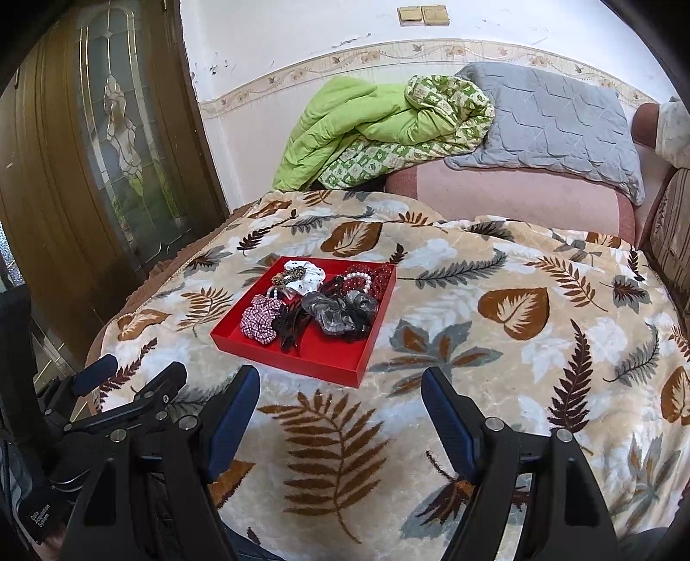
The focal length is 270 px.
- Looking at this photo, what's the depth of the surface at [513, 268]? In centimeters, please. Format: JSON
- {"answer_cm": 44.2}
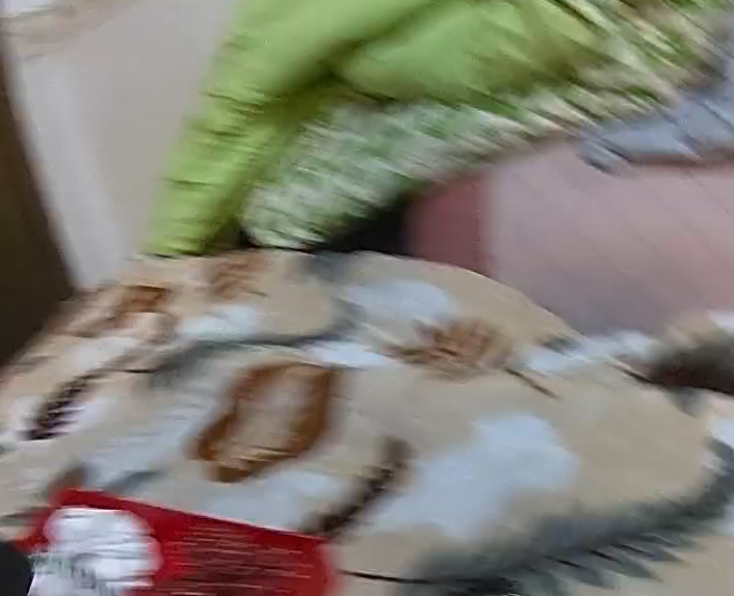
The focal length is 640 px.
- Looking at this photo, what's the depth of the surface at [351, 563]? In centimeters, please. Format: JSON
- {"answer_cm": 34.8}
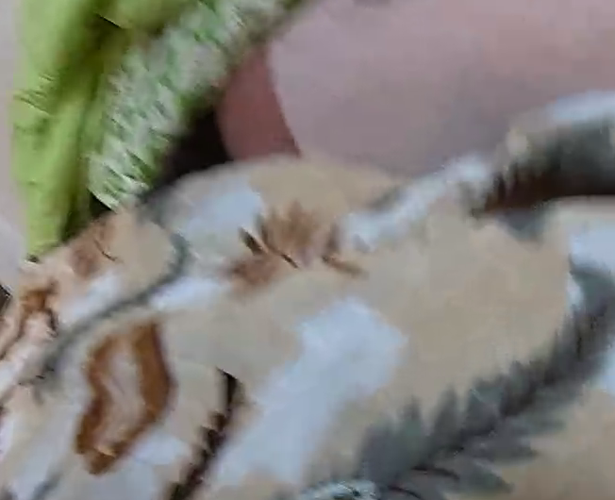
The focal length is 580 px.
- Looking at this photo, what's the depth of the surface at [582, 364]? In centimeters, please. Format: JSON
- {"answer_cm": 21.6}
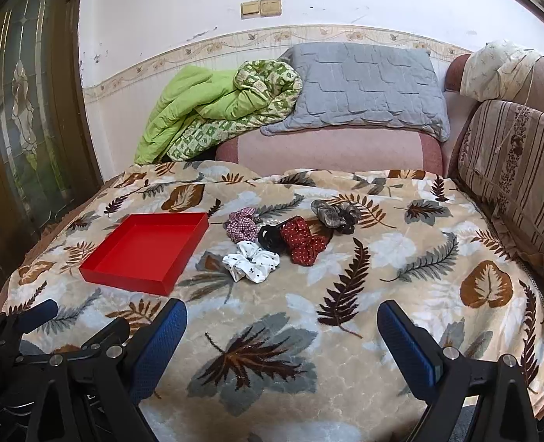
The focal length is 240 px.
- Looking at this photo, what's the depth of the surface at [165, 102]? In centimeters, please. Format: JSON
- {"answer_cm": 84.4}
